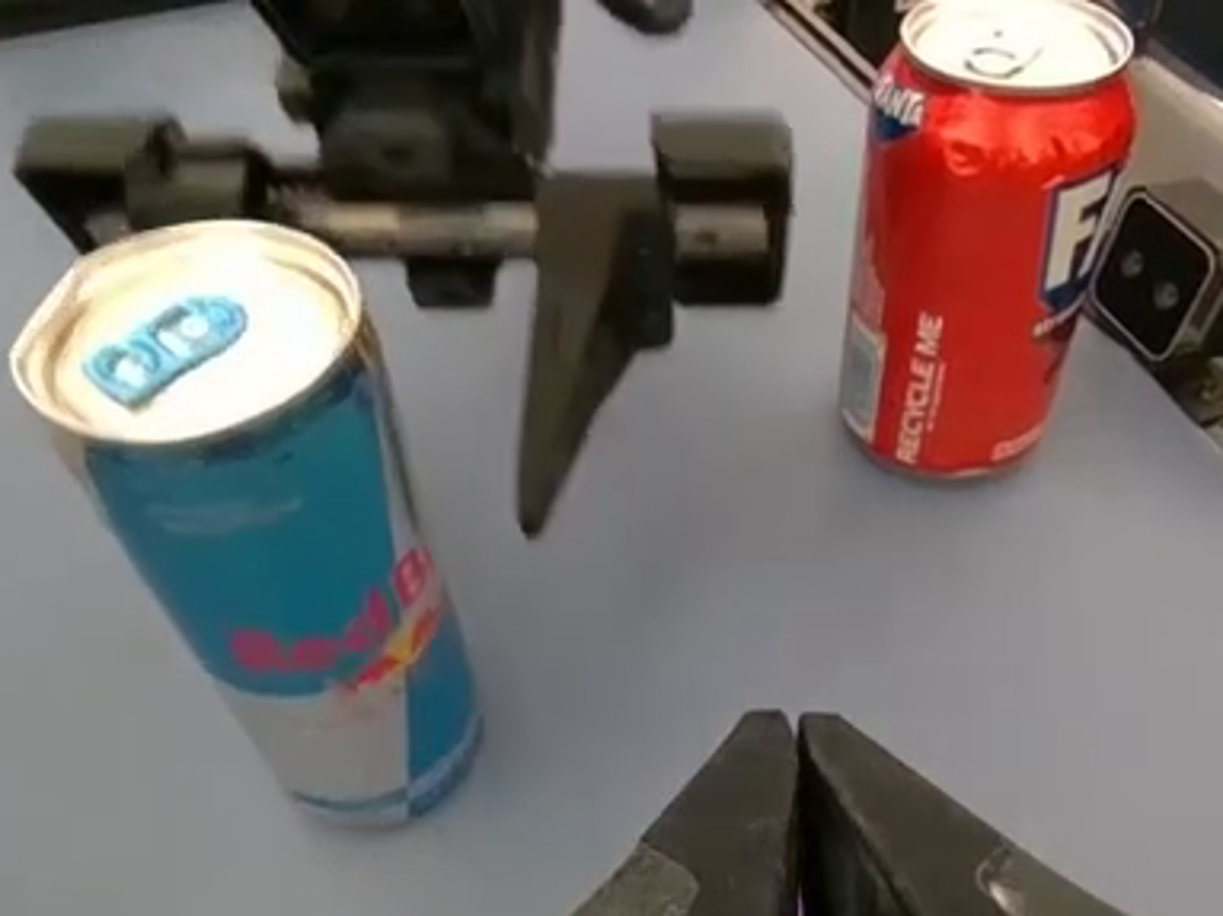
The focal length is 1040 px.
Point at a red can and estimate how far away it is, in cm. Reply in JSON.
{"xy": [1001, 100], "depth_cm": 23.5}
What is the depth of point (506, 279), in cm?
39.0
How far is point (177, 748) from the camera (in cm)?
26.4
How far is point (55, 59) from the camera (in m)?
0.504
